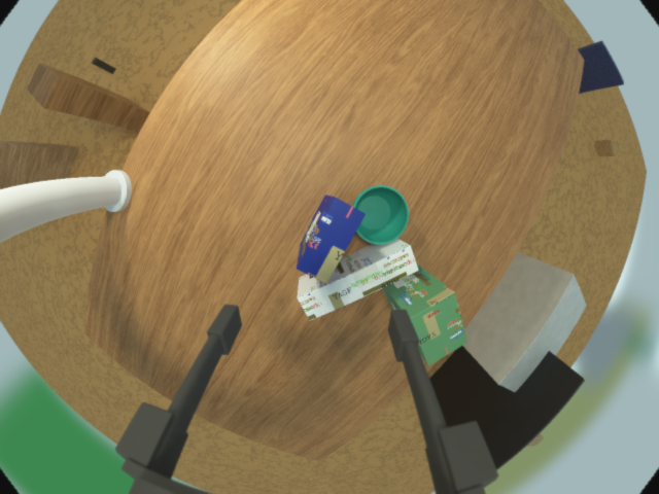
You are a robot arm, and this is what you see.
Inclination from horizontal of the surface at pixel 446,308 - 0°
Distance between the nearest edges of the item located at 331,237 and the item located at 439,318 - 0.119 m
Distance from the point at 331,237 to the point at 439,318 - 0.188 m
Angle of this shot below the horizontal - 76°
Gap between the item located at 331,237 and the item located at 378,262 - 0.029 m
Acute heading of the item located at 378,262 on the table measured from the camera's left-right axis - 24°
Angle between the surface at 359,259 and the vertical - 0°
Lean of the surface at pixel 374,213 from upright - 90°
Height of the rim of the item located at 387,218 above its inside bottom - 0.045 m
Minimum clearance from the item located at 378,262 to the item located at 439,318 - 0.014 m
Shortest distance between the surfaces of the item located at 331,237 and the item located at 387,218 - 0.005 m
